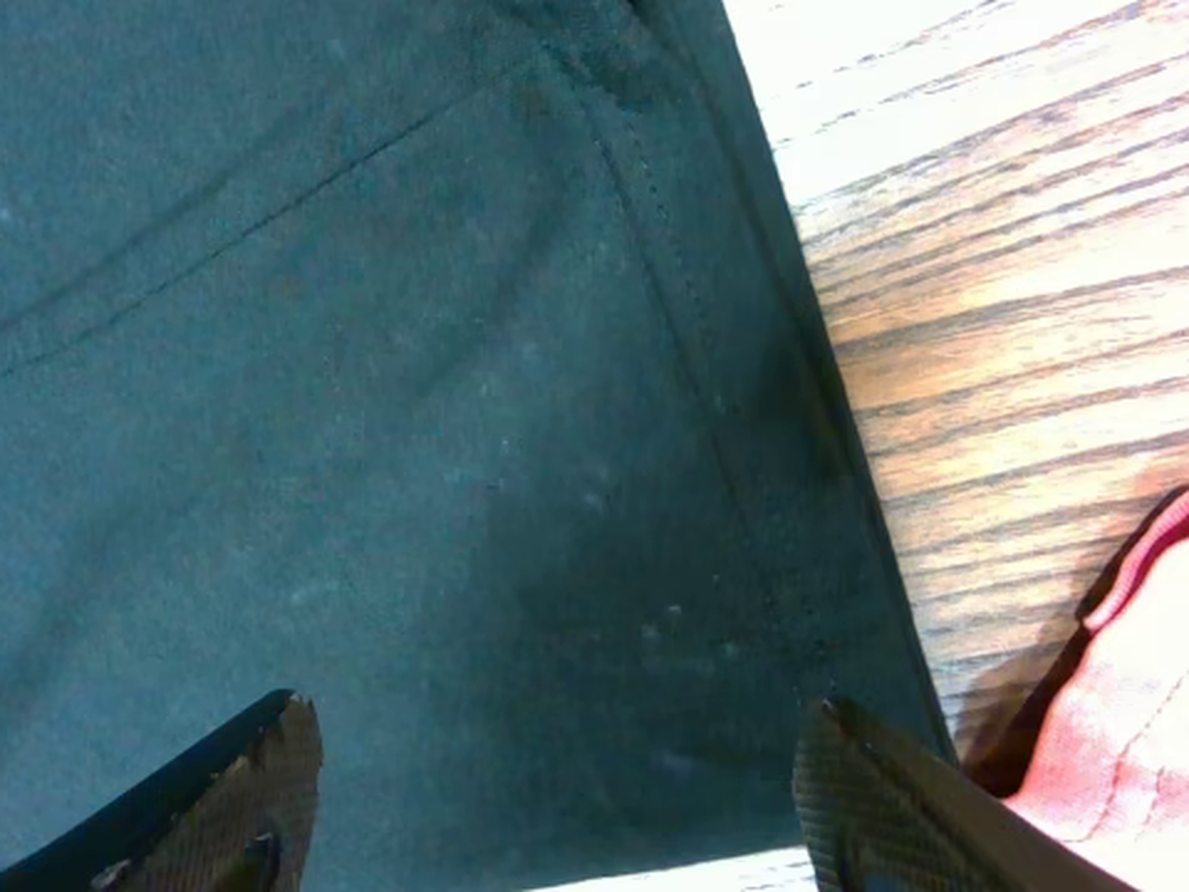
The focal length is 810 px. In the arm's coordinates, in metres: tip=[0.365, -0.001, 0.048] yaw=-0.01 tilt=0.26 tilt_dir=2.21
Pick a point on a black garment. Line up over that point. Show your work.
Black garment: pixel (305, 387)
Going straight down, the gripper lands at: (604, 561)
Offset right in the picture ≈ -0.058 m
Offset up in the picture ≈ 0.030 m
Picture right, in the arm's axes = (cos(yaw), sin(yaw)) = (cos(-0.01), sin(-0.01)) = (1.000, -0.010)
Picture up, in the arm's axes = (-sin(yaw), cos(yaw)) = (0.010, 1.000)
Move = offset right · picture right + offset up · picture up = -0.058 · (1.000, -0.010) + 0.030 · (0.010, 1.000) = (-0.058, 0.031) m
Target = tip + move = (0.365, -0.001) + (-0.058, 0.031) = (0.307, 0.030) m
Distance to move = √((-0.058)² + 0.031²) = 0.066 m
Lined up before the move (within 0.02 m)? 0.066 ≥ 0.02, so no
